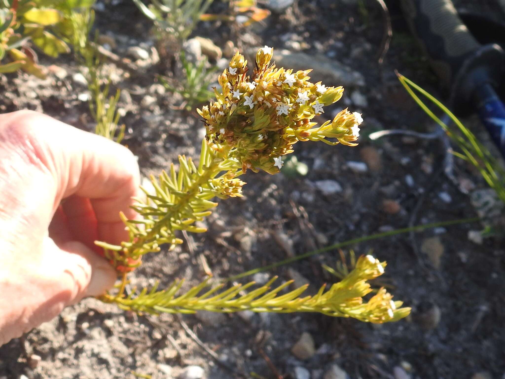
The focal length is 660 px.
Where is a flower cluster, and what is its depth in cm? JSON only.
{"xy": [271, 112], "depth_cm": 22.3}
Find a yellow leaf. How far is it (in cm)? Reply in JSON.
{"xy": [43, 16], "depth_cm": 36.3}
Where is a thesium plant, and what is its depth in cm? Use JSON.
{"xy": [217, 173], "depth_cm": 26.1}
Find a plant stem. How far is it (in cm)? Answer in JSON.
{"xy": [348, 243], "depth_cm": 40.7}
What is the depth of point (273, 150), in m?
0.232
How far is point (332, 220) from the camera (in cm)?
42.5
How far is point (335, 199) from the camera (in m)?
0.436
